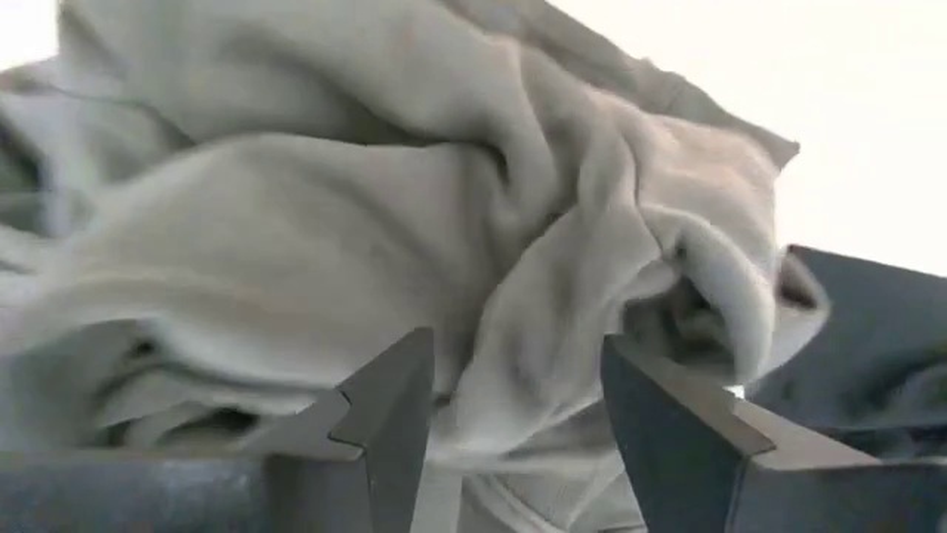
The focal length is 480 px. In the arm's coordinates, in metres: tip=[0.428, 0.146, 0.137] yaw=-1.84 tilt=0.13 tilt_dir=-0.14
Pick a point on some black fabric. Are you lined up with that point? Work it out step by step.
Black fabric: pixel (860, 387)
Where the gripper would land: (515, 326)
Gap right in the image ≈ 0.192 m
Gap up in the image ≈ -0.075 m
Image right, in the arm's axes = (cos(yaw), sin(yaw)) = (cos(-1.84), sin(-1.84)) = (-0.266, -0.964)
Image up, in the arm's axes = (-sin(yaw), cos(yaw)) = (0.964, -0.266)
Move = gap right × image right + gap up × image up = 0.192 × (-0.266, -0.964) + (-0.075) × (0.964, -0.266) = (-0.123, -0.165) m
Target = tip + move = (0.428, 0.146) + (-0.123, -0.165) = (0.305, -0.019) m
Length of the move = √((-0.123)² + (-0.165)²) = 0.206 m
Lined up (within 0.02 m)? 0.206 ≥ 0.02, so no
